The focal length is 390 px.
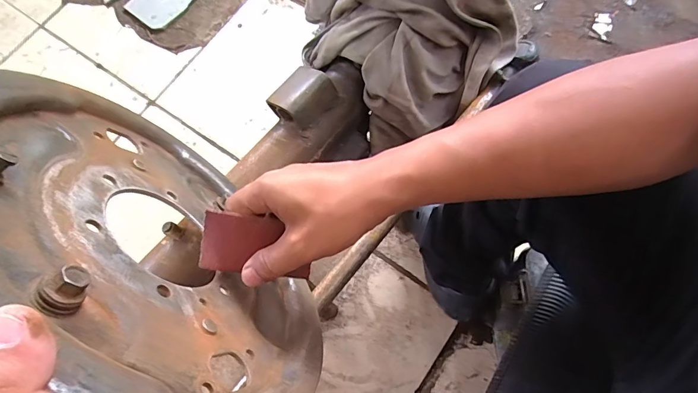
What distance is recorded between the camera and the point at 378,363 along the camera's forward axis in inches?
26.99

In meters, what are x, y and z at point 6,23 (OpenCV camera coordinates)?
(-0.806, -0.408, 0.928)

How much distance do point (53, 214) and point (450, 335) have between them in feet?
2.051

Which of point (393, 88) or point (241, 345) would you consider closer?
point (241, 345)

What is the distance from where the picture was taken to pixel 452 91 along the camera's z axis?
0.474 meters

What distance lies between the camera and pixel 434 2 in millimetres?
424

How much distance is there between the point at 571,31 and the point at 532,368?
701 mm

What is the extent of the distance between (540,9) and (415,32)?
567mm

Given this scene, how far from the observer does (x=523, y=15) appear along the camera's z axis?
83.5 centimetres

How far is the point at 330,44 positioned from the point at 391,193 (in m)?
0.294

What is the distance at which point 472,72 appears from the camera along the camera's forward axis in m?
0.448

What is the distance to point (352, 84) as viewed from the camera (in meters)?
0.487

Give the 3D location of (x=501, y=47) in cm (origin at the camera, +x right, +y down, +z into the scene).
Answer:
(17.3, -16.9, 44.6)

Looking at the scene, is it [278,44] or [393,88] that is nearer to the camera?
[393,88]

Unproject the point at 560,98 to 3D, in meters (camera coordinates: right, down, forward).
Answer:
(0.131, -0.061, 0.244)

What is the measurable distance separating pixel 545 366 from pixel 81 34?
1117 mm

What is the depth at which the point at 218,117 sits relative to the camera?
2.815 feet

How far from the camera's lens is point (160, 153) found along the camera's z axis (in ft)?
1.222

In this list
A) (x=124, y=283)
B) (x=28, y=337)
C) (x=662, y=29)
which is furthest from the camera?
(x=662, y=29)

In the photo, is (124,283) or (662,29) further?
(662,29)

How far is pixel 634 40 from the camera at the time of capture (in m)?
0.801

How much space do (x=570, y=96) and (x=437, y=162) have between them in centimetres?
9.0

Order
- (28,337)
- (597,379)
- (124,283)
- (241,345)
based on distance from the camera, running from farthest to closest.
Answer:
(597,379)
(241,345)
(124,283)
(28,337)
